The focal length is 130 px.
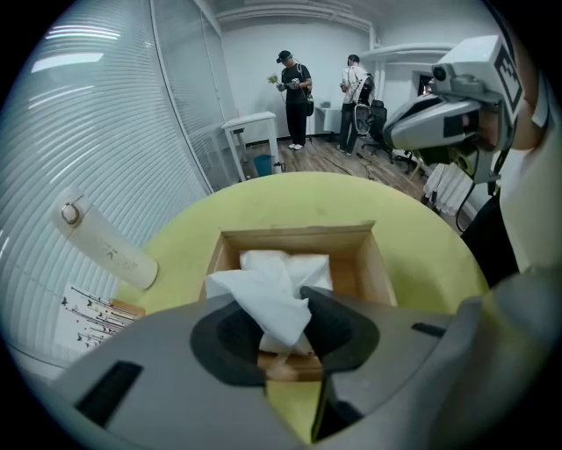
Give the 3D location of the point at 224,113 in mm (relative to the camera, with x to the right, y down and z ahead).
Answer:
(-683, -1334, 1252)

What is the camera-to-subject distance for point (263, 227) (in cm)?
12.4

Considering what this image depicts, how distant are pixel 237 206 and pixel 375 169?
2283 millimetres

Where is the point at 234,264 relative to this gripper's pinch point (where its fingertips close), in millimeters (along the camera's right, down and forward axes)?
(-61, -6, 36)

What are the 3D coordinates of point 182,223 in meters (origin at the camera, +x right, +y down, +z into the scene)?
(-0.227, -0.001, 0.264)

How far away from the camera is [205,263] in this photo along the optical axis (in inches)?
7.74

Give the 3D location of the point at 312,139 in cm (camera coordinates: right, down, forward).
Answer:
(69.5, -190.1, 263.0)

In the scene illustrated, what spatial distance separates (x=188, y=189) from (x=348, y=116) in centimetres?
244.5

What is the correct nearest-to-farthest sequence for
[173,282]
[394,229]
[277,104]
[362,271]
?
[362,271]
[173,282]
[394,229]
[277,104]

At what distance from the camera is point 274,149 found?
1.417m

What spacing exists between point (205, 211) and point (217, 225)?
0.221 ft

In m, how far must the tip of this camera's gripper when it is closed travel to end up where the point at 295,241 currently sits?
0.044

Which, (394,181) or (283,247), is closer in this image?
(283,247)

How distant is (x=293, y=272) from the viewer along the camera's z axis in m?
0.108

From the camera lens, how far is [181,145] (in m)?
0.593

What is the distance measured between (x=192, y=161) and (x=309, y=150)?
6.841ft

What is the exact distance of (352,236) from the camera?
4.99 inches

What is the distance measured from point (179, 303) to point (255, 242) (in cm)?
16.3

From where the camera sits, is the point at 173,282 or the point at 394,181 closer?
the point at 173,282

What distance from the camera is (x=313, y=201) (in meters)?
0.265

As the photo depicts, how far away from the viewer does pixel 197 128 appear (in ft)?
2.356

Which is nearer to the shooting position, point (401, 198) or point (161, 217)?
point (401, 198)

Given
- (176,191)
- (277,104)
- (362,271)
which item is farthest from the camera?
(277,104)

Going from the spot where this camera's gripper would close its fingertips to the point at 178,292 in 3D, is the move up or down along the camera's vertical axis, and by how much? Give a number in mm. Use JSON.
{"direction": "down", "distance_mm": 54}

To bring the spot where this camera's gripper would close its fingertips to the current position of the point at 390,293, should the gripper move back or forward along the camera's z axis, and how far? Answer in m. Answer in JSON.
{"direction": "back", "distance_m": 0.028}

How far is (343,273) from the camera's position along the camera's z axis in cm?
16.1

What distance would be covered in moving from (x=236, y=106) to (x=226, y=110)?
816 mm
